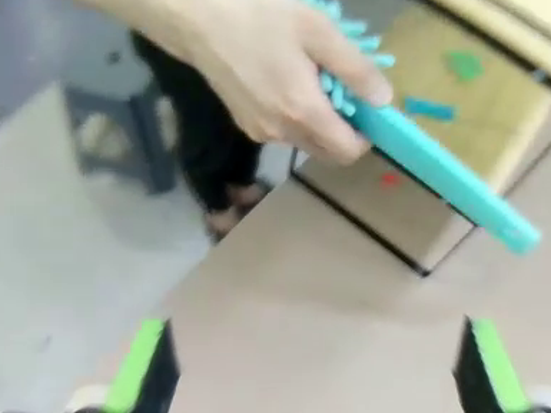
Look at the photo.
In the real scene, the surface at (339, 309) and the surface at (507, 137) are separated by 25.6 centimetres, point to point.
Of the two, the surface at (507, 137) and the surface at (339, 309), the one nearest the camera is the surface at (507, 137).
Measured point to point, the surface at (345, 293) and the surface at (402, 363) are 10.1 centimetres apart.
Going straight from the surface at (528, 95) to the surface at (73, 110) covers 118.6 centimetres.
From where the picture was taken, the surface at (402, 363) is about 53.9 centimetres away.
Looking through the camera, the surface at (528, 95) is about 51.4 centimetres away.
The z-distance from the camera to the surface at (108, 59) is 129.4 centimetres.
